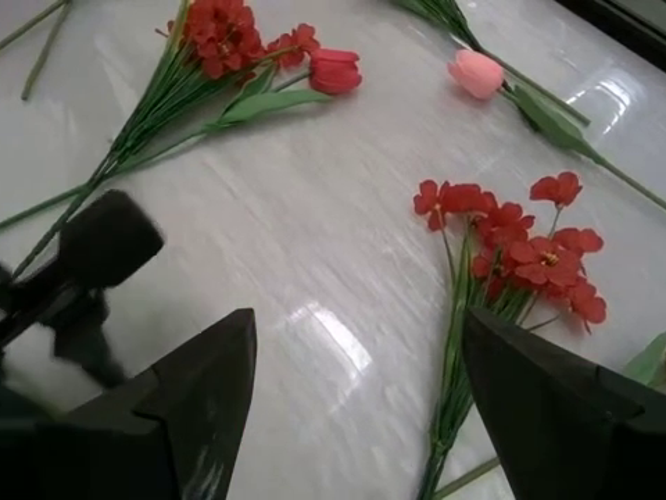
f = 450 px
<question>The arm nudges the red clustered-blossom spray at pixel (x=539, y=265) directly toward the leaf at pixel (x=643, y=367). In which image direction does the red clustered-blossom spray move, right or left?</question>
<answer>right</answer>
<question>Cropping in from just one edge, from which edge, bottom or top, would the leaf survive longer than the red clustered-blossom spray?</question>
<answer>top</answer>
<question>Using only one horizontal arrow key, which one, right or left, walks a crosshair from the leaf onto the red clustered-blossom spray?</question>
<answer>left</answer>
